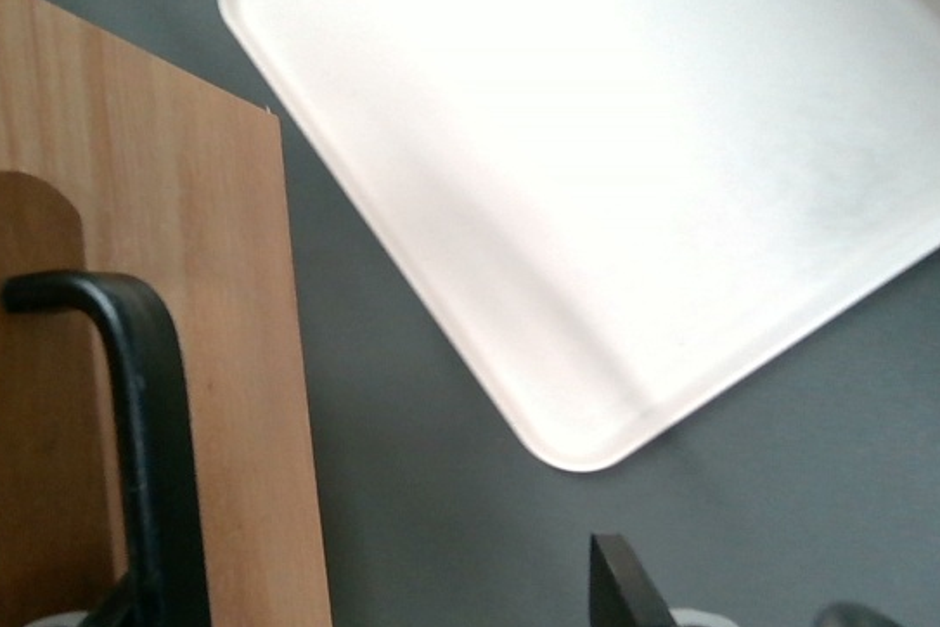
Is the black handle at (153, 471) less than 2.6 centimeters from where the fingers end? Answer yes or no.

No.

